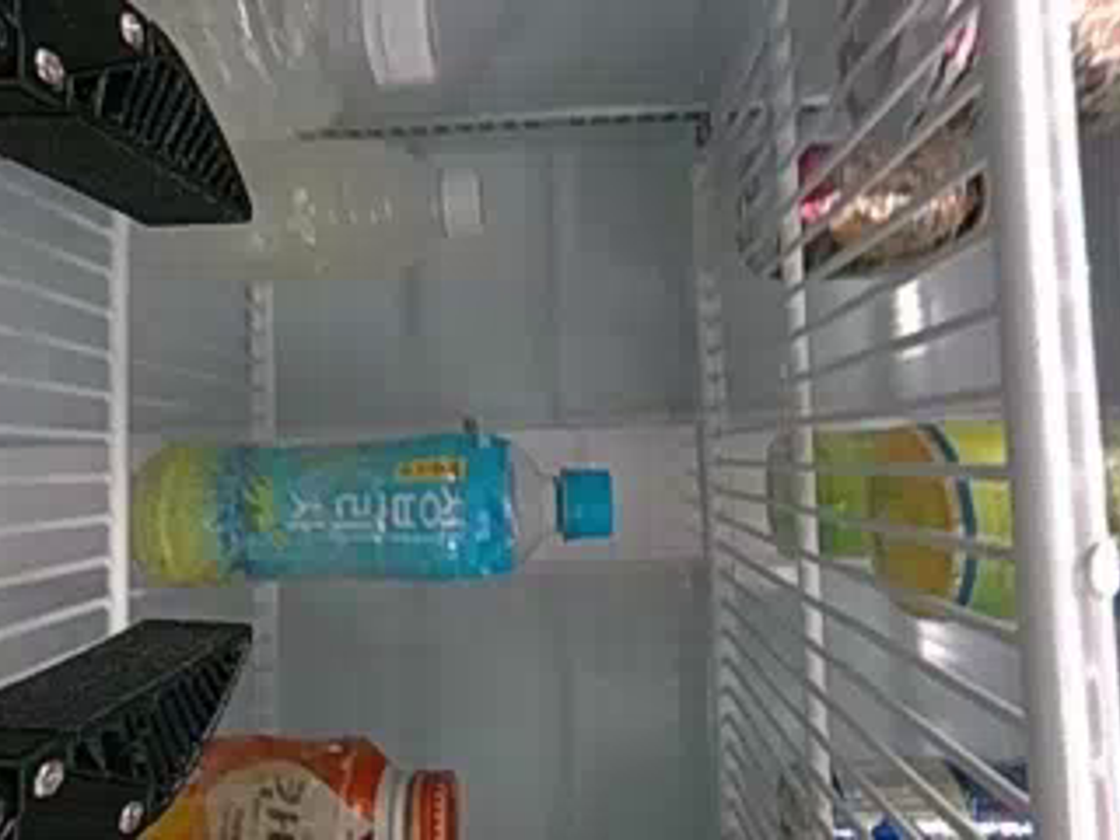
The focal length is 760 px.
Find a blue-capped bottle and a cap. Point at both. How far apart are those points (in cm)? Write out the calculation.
Blue-capped bottle: at (421, 509), depth ≈ 30.9 cm
Cap: at (586, 484), depth ≈ 32.6 cm
Difference across the image ≈ 6.9 cm
Depth difference = 32.6 - 30.9 = 1.7 cm
Distance = sqrt(difference across the image^2 + depth difference^2) = sqrt(6.9^2 + 1.7^2) = 7.1 cm
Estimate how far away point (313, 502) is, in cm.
31.4
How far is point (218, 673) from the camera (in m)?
0.161
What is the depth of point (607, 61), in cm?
40.7
